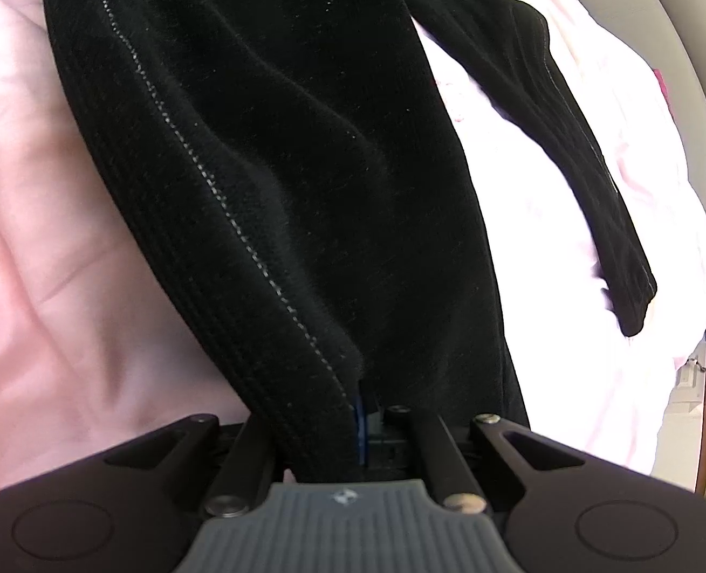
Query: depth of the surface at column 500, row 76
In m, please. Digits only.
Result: 0.301
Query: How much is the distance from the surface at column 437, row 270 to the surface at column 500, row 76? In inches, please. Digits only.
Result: 9.3
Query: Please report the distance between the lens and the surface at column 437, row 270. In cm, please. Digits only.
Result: 17.3
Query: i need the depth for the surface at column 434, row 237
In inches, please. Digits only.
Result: 6.9
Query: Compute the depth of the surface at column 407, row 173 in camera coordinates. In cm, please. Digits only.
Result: 17.5
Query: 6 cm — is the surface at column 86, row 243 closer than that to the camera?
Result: No
